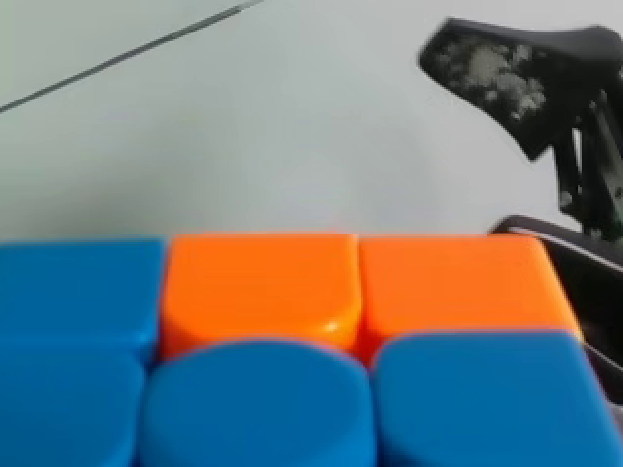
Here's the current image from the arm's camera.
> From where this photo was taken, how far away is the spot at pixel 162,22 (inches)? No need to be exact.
Maybe 26 inches.
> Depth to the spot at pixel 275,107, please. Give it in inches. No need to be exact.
Looks like 27 inches.
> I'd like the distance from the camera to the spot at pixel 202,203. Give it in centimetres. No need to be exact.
The spot at pixel 202,203 sits about 71 centimetres away.
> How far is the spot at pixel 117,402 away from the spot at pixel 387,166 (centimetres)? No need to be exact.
They're about 63 centimetres apart.
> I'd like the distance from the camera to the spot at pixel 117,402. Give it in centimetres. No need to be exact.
It's roughly 9 centimetres from the lens.
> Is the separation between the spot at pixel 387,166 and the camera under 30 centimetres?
no
